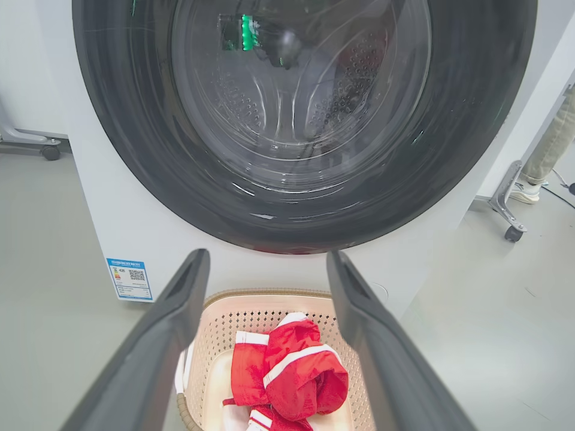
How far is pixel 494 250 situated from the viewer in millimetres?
940

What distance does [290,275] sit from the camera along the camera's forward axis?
515 millimetres

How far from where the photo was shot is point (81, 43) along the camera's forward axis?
0.902 ft

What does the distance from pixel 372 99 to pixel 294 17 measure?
13.5 cm

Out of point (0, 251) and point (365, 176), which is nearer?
point (365, 176)

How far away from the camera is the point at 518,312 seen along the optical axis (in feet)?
2.380

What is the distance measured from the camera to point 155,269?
49.9 centimetres

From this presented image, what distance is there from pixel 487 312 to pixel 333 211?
566mm

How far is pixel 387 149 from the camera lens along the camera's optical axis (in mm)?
393

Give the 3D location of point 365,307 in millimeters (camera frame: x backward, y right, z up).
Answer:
(-74, 19, -23)

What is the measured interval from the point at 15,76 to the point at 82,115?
70.6 centimetres

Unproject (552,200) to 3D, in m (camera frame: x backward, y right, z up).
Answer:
(-1.360, 1.226, 0.068)

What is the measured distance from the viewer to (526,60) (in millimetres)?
286

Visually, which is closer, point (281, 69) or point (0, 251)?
point (281, 69)

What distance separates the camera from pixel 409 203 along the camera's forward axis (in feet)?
1.266

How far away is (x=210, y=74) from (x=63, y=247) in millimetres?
582

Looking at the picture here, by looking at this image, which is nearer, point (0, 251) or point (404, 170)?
point (404, 170)
